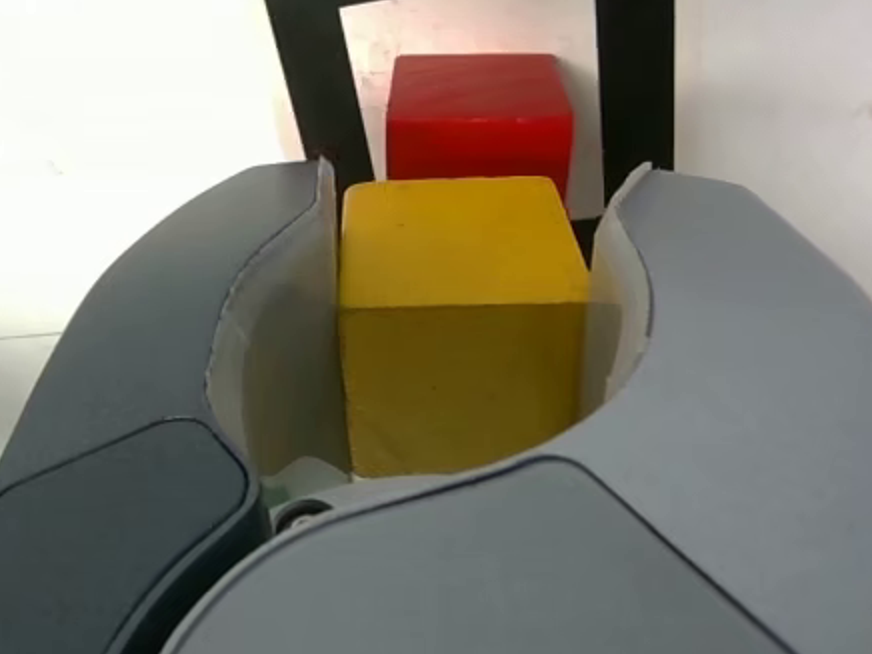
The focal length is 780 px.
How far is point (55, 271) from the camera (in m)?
0.254
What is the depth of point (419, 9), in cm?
19.4
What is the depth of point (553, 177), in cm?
16.9
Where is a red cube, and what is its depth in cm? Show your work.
Location: (471, 115)
Edges: (388, 106), (572, 129)
Size in pixels = sqrt((572 - 388)^2 + (129 - 106)^2) = 185 px
Real size ≈ 4.0 cm
Depth = focal length * real size / size in pixels = 780 * 4.0 / 185 = 16.9 cm
